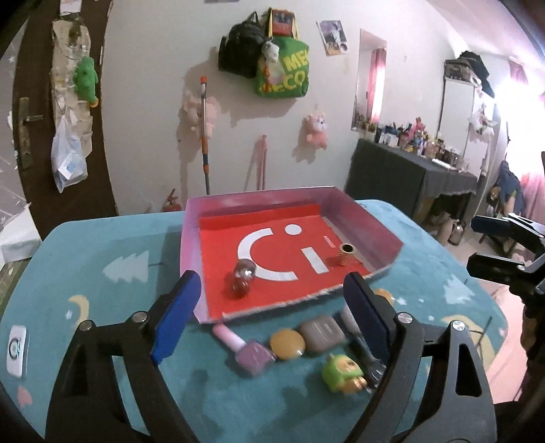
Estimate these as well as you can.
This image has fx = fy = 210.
Q: Based on this photo, what's the distance between the surface at (118, 123) and the surface at (254, 250) (mm)? Number only.
A: 1257
Q: The surface at (408, 176) closer than 600 mm to the lens?
A: no
Q: Guess how far the surface at (108, 293) is from the lens. Report lengths in mm. Number only.
A: 233
Q: From the camera, how far is the surface at (342, 170) (mm)? Number only.
A: 1604
